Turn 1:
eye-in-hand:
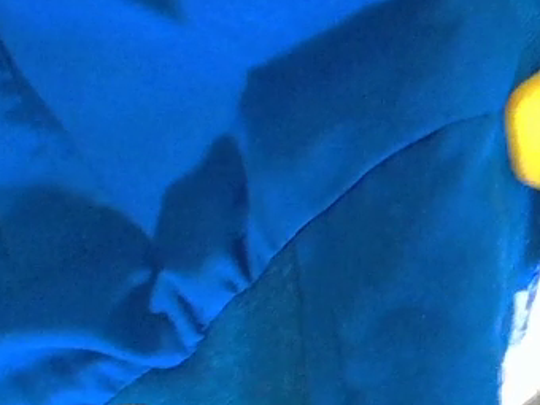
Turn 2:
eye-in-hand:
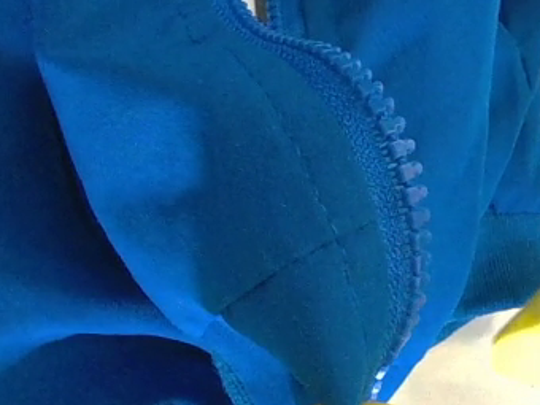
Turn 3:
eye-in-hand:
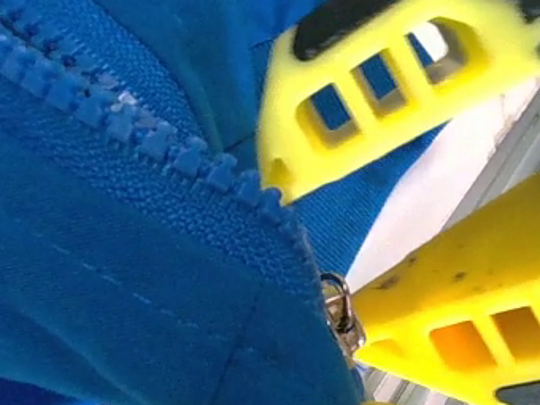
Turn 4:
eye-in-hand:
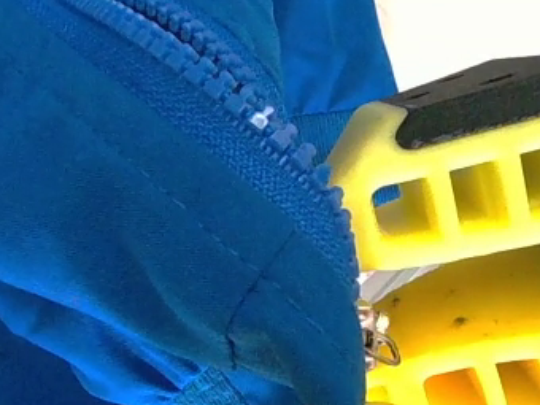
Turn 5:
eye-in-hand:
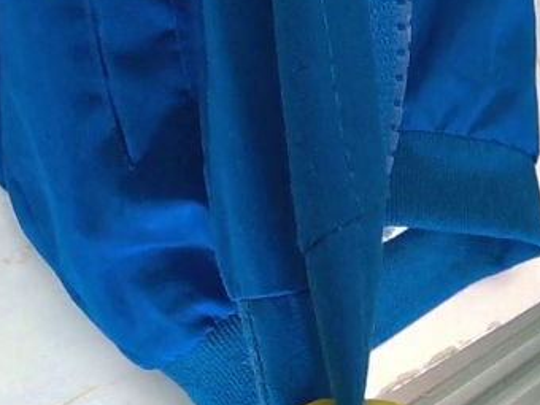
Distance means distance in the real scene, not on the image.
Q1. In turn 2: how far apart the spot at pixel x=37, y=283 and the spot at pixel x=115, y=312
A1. 16 mm

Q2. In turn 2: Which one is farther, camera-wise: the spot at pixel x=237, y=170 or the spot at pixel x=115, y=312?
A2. the spot at pixel x=115, y=312

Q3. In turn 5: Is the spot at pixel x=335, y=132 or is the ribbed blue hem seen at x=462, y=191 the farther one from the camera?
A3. the ribbed blue hem seen at x=462, y=191

